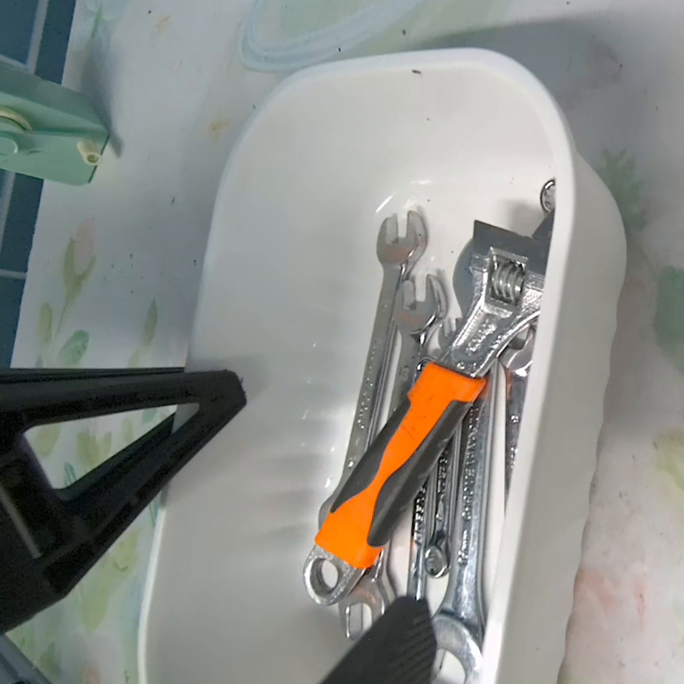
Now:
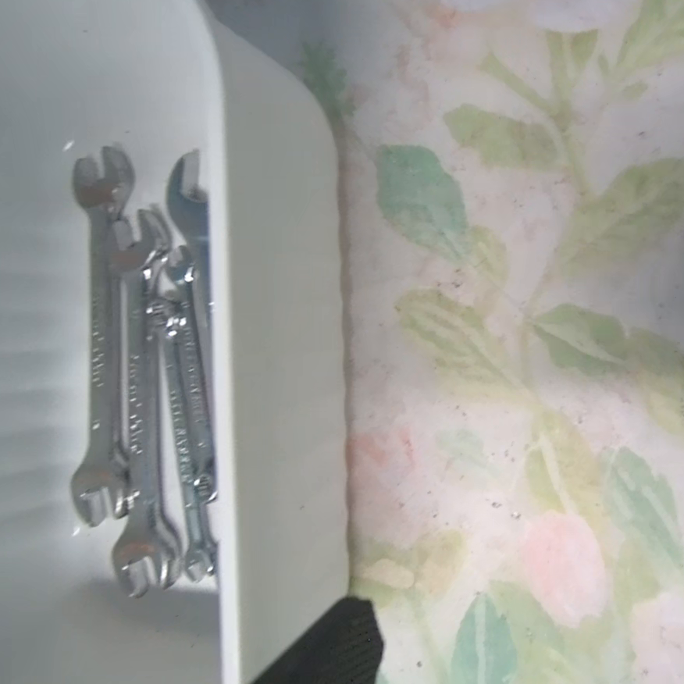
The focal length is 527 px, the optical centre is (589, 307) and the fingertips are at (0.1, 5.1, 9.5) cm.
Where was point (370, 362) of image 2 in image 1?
[614, 494]
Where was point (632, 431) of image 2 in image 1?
out of view
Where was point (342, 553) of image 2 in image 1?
out of view
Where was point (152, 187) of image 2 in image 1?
[441, 255]
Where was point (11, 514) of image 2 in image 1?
[272, 528]
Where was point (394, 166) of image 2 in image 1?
[678, 291]
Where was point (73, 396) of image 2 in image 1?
[337, 429]
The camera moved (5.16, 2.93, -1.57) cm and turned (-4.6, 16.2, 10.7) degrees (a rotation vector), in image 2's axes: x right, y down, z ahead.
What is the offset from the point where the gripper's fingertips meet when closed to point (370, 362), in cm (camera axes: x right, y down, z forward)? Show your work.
Match in image 1: (614, 494)
Lens distortion: small
Corrected for the turn = (614, 494) rotated by (4.6, -16.2, -10.7) degrees = (495, 457)
Shift in x = 495 - 370 = 125 px
Pixels from centre = 495 - 589 = -94 px
Depth = (focal length * move right - pixels from centre * move ahead) / shift = (527 * 5.16 - (-94) * (-1.57)) / 125 = (2719.32 - 147.58) / 125 = 2571.74 / 125 = 20.6 cm
Right of the camera ≈ -8.6 cm
Down from the camera ≈ 2.0 cm
From the fingertips = (right, down, depth) - fingertips = (-8.6, 2.0, 20.6) - (0.1, 5.1, 9.5) = (-8.7, -3.1, 11.1) cm
Is that point where the fingertips would close? no
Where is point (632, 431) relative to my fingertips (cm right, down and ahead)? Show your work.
Match in image 1: out of view, so can't triangulate
Estimated depth ≈ 18.8 cm
Right of the camera ≈ 1.5 cm
Down from the camera ≈ 4.1 cm
From the fingertips = (right, down, depth) - fingertips = (1.5, 4.1, 18.8) - (0.1, 5.1, 9.5) = (1.4, -1.0, 9.3) cm
Is that point where the fingertips would close? no
